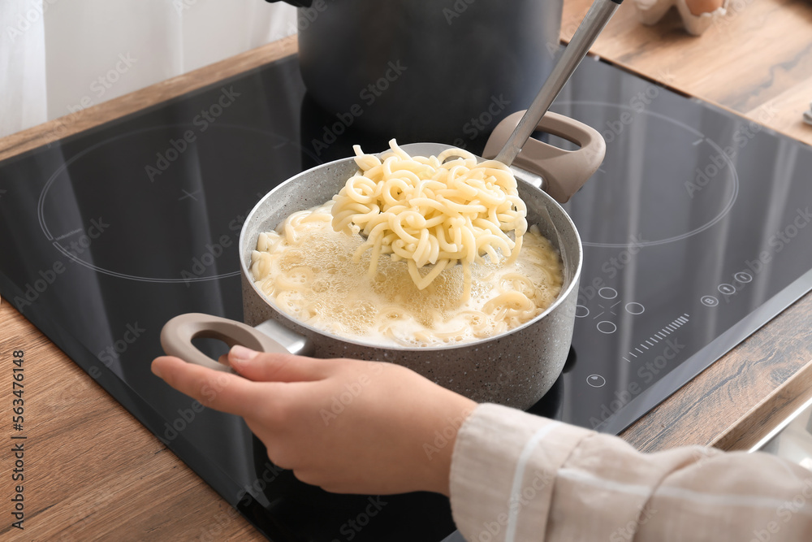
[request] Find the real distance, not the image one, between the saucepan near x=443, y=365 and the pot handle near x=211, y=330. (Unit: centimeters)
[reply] about 13.3 cm
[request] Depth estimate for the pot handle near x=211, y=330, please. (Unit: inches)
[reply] about 25.6 in
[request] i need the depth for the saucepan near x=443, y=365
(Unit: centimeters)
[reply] about 64.9 cm
